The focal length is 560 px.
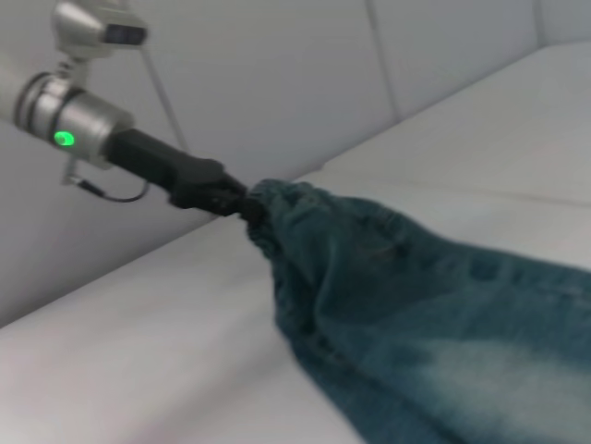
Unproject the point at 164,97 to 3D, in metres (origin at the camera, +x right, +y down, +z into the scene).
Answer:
(-0.196, -0.180, 0.805)

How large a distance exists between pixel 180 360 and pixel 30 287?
385 millimetres

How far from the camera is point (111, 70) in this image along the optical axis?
765 mm

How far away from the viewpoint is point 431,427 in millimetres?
331

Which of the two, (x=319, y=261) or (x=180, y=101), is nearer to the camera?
(x=319, y=261)

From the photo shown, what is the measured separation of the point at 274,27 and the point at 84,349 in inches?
20.97

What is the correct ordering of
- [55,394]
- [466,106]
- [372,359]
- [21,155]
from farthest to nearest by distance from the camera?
[466,106] → [21,155] → [55,394] → [372,359]

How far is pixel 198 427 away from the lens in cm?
41.8

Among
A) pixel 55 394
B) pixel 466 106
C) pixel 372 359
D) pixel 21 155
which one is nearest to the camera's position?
pixel 372 359

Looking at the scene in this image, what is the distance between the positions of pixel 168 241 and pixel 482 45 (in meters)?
0.673

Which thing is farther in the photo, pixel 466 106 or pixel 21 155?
pixel 466 106

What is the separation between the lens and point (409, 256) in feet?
1.663

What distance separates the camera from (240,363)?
0.478m

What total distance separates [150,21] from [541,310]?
0.628 meters

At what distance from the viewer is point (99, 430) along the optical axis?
461mm

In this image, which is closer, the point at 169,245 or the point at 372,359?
the point at 372,359

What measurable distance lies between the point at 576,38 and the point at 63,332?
3.289 feet

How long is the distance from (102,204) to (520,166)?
0.560 metres

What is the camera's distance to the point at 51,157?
758 millimetres

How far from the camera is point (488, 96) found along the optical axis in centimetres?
97.6

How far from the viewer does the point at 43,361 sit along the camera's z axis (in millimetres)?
625

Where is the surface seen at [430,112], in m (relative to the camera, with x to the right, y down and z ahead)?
(0.235, -0.201, 1.018)

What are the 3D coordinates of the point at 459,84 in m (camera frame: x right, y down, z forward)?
(0.294, -0.257, 1.046)
